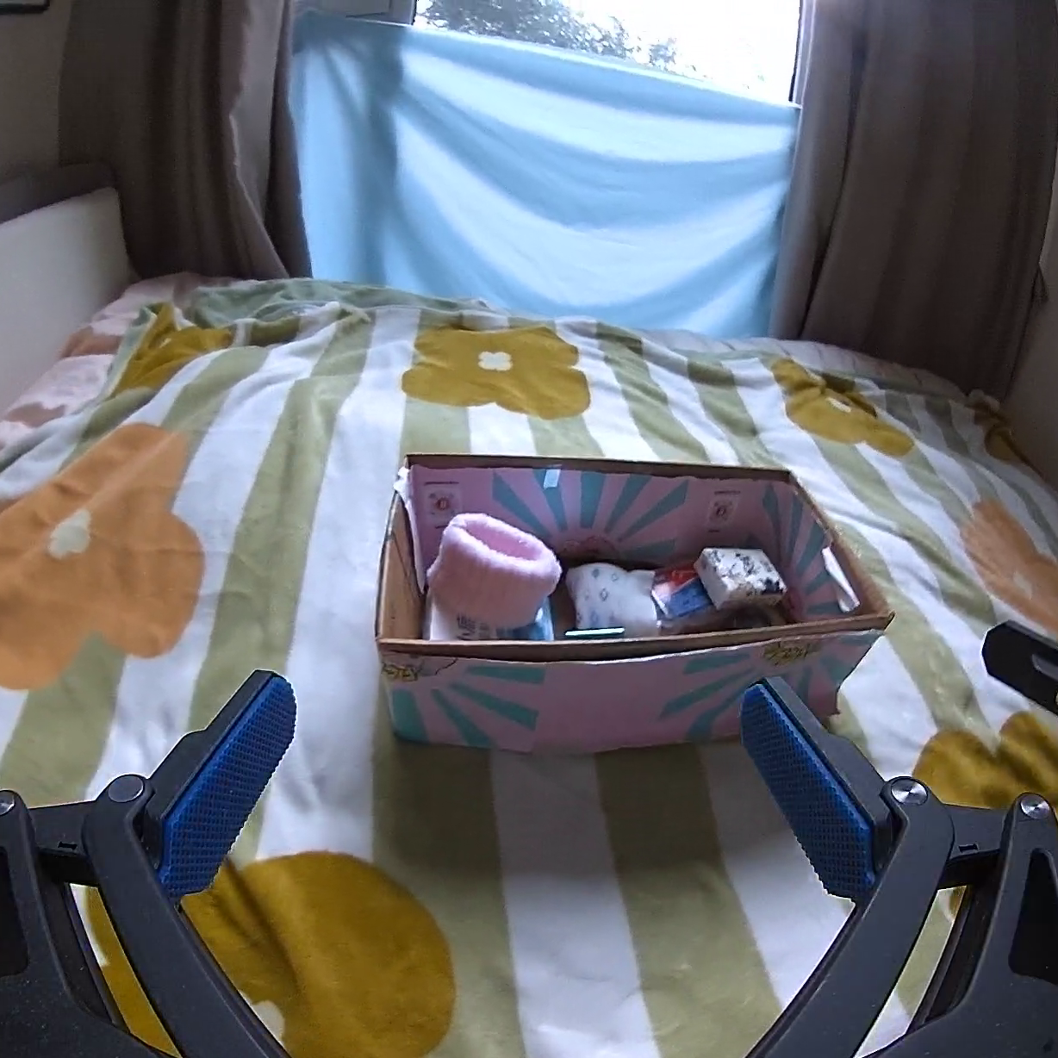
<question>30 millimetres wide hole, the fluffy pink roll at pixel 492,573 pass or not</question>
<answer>no</answer>
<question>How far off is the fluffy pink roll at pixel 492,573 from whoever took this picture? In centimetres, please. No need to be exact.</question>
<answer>The depth is 32 centimetres.</answer>
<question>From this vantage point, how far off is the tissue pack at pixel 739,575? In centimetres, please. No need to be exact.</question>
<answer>Estimated at 37 centimetres.</answer>
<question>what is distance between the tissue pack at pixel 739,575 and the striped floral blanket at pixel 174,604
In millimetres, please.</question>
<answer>Straight line: 433 millimetres.</answer>
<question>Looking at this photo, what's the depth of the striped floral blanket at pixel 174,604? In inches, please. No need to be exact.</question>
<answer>Roughly 14 inches.</answer>
